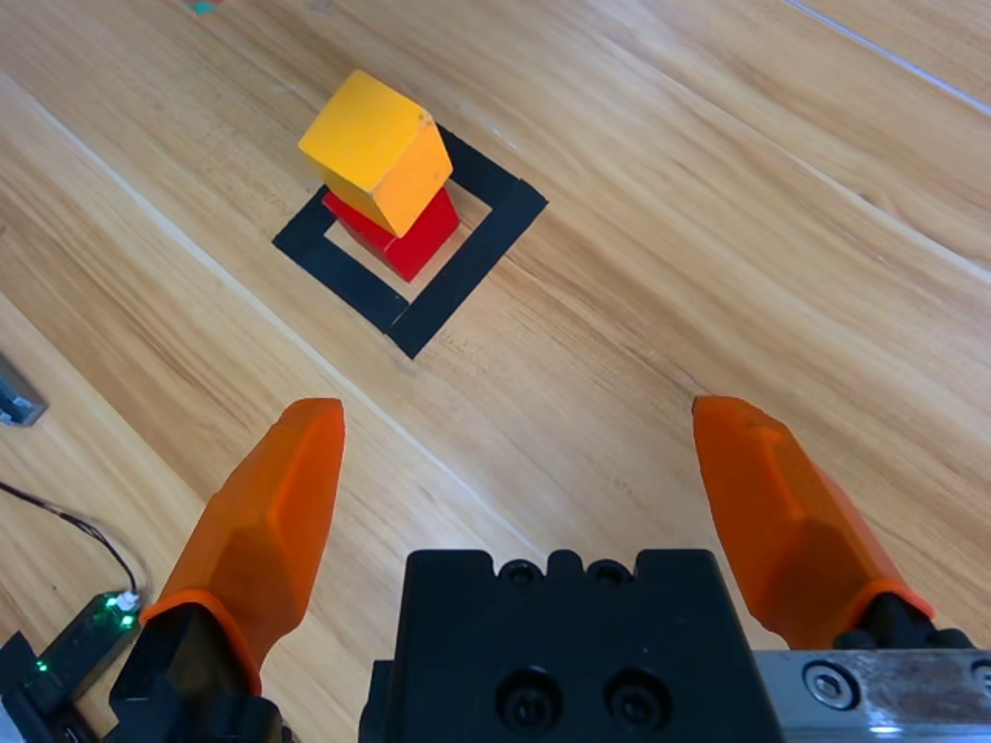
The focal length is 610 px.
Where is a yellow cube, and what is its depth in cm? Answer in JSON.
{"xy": [373, 143], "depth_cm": 22.5}
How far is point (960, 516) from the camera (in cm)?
24.8
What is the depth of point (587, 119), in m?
0.30
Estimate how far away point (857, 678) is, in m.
0.07
